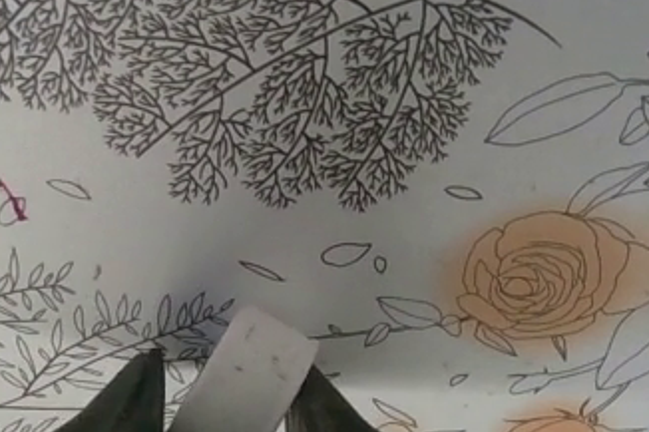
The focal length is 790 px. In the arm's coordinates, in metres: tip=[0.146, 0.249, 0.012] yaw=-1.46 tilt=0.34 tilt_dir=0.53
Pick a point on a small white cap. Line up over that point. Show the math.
Small white cap: at (245, 357)
Going straight down, the gripper lands at: (223, 374)
Error right in the picture ~ 0.006 m
Error up in the picture ~ 0.014 m
Picture right, in the arm's axes = (cos(yaw), sin(yaw)) = (cos(-1.46), sin(-1.46)) = (0.111, -0.994)
Picture up, in the arm's axes = (-sin(yaw), cos(yaw)) = (0.994, 0.111)
Move = error right * picture right + error up * picture up = 0.006 * (0.111, -0.994) + 0.014 * (0.994, 0.111) = (0.015, -0.004) m
Goal = tip + move = (0.146, 0.249) + (0.015, -0.004) = (0.161, 0.245) m
Distance to move = sqrt(0.015**2 + (-0.004)**2) = 0.016 m
Already lined up (within 0.02 m)? 0.016 < 0.02, so yes
